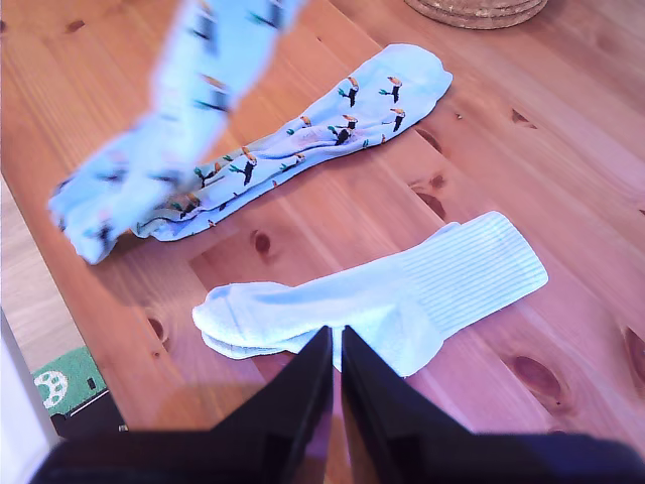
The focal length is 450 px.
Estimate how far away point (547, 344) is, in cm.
32.3
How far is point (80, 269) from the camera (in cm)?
34.3
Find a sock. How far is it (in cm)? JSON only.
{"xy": [408, 299], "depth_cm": 30.2}
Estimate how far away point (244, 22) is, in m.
0.222
